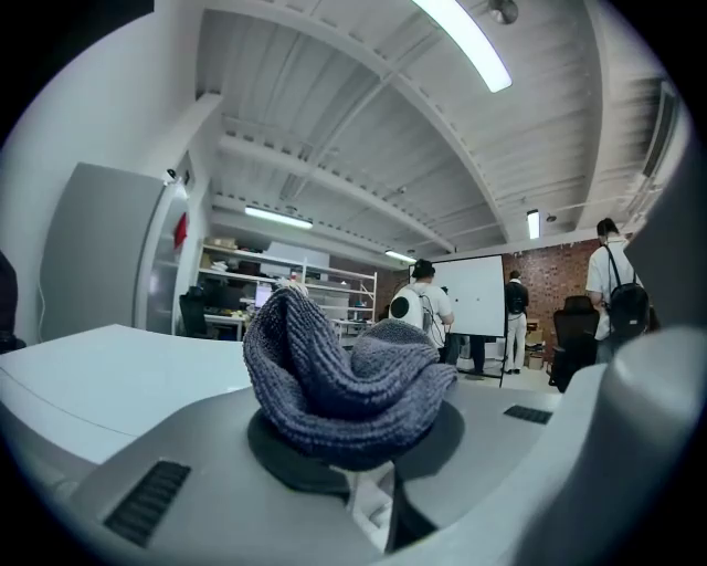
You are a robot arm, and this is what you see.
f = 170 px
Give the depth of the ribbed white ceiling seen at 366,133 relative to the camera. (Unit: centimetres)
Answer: 149.9 centimetres.
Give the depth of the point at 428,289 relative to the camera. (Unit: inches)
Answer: 55.3 inches from the camera.
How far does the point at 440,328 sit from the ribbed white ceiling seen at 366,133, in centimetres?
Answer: ~218.0 centimetres
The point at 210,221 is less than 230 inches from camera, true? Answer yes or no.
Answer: yes
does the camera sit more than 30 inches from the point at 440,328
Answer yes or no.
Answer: yes
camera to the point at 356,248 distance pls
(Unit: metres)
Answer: It's about 4.703 metres away.
